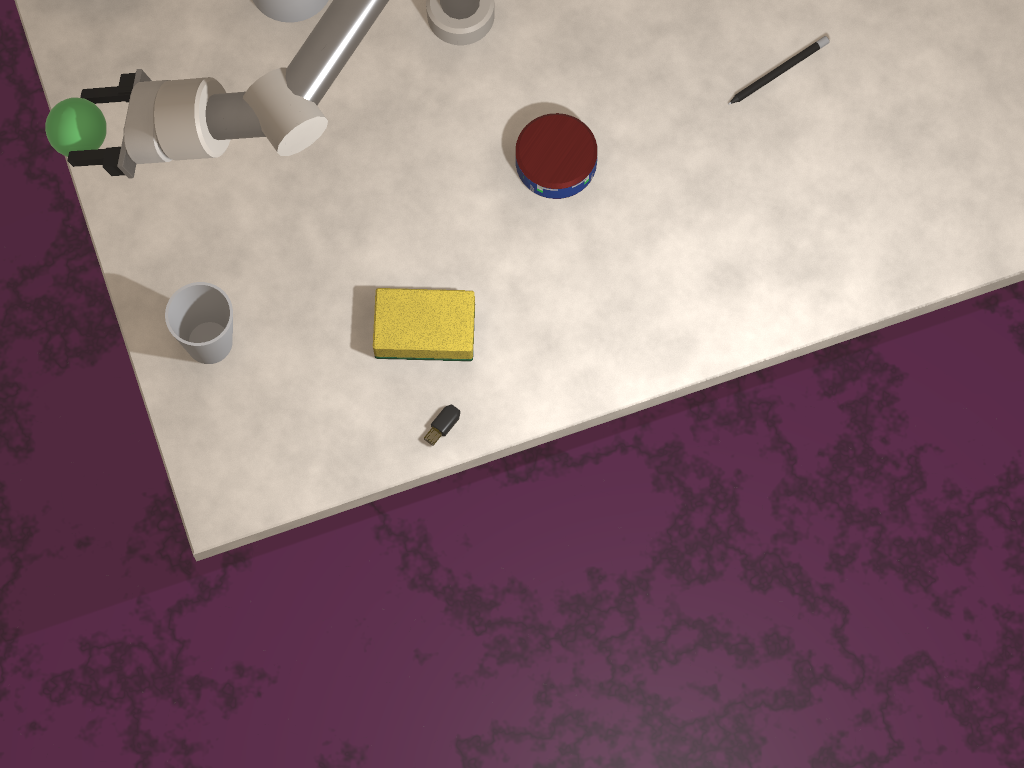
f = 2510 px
Between the pen at [780, 70] and the cup at [201, 321], the distance is 66 cm.
The range from the camera to the spot at [703, 165] is 261 cm.
In this image, the depth of the spot at [235, 77] is roughly 265 cm.
Straight-line distance, the ball at [75, 126] to the spot at [162, 426]: 35 cm.
The estimated depth of the ball at [75, 126] from the camera is 233 cm.
From the lens, the cup at [201, 321] is about 255 cm away.
The nearer to the camera, of the spot at [117, 339] and the can at [556, 156], is the can at [556, 156].
Of the spot at [582, 637] and the pen at [780, 70], the one in front from the camera's view is the pen at [780, 70].
